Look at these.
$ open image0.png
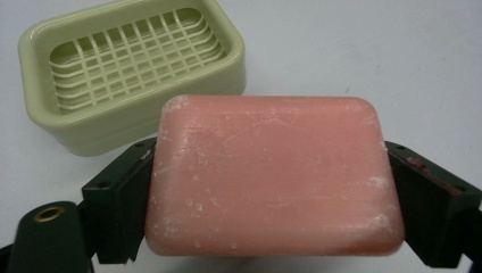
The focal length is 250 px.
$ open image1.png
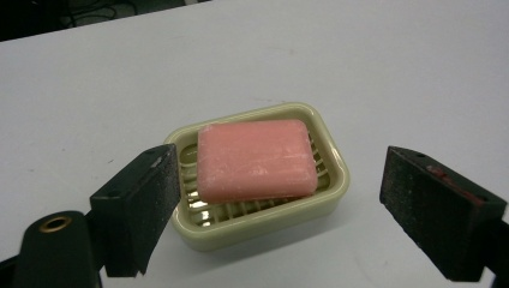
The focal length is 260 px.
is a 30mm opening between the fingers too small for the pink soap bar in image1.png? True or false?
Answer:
True
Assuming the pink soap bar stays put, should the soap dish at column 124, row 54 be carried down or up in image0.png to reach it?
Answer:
Down
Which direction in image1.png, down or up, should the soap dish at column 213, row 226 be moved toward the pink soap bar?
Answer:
Up
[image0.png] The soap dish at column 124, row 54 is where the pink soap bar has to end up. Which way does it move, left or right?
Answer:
Left
